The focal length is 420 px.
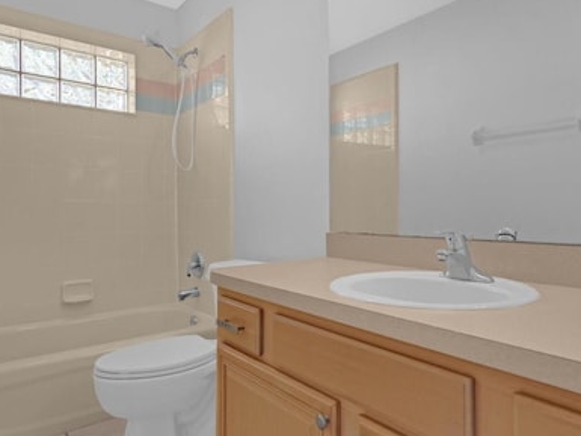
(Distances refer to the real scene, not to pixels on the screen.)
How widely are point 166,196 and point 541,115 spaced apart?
8.01ft

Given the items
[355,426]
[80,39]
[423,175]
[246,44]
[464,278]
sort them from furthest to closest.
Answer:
[80,39] > [246,44] > [423,175] > [464,278] > [355,426]

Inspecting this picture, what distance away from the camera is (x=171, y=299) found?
9.70 feet

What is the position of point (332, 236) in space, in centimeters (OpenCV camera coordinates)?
(17, 7, 165)

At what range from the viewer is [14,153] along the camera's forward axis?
2.44m

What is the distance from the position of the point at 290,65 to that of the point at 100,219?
64.4 inches

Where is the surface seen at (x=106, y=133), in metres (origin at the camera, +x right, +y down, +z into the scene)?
(-1.18, -0.55, 2.74)

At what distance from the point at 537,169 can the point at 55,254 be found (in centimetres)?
257

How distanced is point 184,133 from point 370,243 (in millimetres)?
1849

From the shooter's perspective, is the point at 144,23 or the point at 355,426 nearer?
the point at 355,426

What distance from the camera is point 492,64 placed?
3.76 ft

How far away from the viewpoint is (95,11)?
2.68 metres

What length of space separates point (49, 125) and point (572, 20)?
8.65 ft

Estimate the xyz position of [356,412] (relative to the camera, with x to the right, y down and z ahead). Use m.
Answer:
(0.14, 0.39, 0.84)

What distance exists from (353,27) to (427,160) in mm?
611

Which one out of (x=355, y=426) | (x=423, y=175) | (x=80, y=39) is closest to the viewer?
(x=355, y=426)

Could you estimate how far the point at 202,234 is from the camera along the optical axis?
8.73ft

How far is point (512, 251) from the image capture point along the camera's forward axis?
1094mm

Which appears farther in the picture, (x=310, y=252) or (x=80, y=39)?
(x=80, y=39)

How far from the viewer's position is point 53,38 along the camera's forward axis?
257 centimetres

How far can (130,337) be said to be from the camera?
2.67 m

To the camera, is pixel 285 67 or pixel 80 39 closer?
pixel 285 67

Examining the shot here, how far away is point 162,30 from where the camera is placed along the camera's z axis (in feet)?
9.54
